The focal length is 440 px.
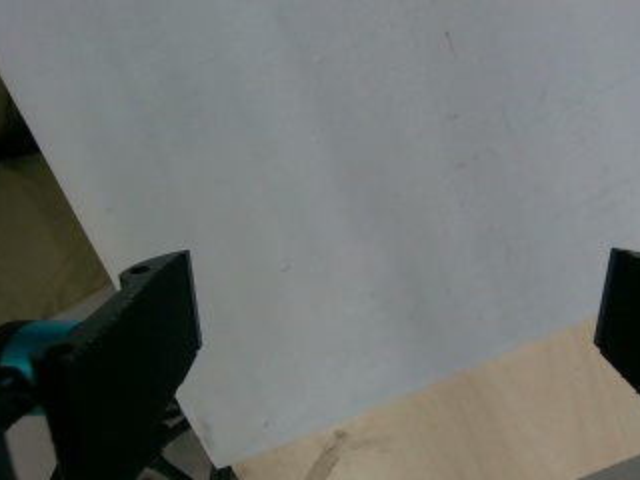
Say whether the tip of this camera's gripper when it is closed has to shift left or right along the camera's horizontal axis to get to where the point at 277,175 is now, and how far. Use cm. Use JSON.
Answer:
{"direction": "left", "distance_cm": 4.0}

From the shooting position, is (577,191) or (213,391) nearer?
(577,191)

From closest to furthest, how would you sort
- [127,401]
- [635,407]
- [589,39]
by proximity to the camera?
[127,401] < [589,39] < [635,407]

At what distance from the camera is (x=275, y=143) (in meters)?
0.247

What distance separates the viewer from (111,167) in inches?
10.08

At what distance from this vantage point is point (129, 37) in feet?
0.807

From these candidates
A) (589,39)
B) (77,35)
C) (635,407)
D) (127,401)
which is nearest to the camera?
(127,401)

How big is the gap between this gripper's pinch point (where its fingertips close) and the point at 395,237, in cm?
14.1

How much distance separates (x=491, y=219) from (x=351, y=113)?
10.0 centimetres

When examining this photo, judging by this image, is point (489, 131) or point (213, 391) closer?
point (489, 131)

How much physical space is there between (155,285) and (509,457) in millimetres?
290

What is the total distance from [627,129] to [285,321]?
224 mm

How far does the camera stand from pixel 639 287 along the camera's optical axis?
3.27 inches

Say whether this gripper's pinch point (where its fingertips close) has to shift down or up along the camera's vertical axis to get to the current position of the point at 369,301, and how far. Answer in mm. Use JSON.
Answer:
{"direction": "down", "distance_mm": 30}

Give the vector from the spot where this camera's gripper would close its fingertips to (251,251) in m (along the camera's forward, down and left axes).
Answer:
(0.145, 0.000, 0.056)

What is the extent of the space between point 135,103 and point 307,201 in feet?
0.363

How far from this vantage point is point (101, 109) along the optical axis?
0.252 meters

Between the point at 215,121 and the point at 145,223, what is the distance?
7.2cm

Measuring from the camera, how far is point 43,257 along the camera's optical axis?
0.384m

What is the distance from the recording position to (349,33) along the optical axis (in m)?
0.236

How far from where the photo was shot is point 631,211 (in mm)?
237

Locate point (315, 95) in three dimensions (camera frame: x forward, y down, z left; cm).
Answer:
(24.2, -8.1, 0.2)

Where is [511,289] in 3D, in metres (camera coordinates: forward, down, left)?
(0.249, 0.029, -0.113)

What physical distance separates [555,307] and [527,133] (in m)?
0.103

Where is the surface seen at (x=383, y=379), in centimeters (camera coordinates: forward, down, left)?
(26.3, 8.5, -3.9)

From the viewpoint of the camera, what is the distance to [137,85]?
9.80 inches

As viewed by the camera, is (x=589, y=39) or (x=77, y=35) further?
(x=77, y=35)
